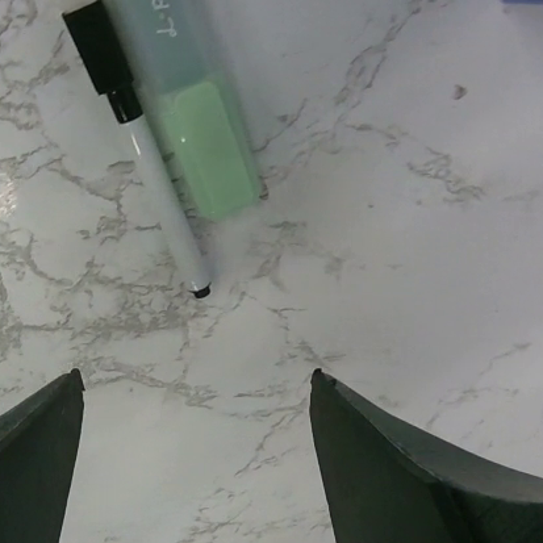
| sideways move to the black-and-white pen at <88, 23> | 0.029 meters to the left |
| the black-and-white pen at <88, 23> axial distance ahead of gripper | 0.074 meters |
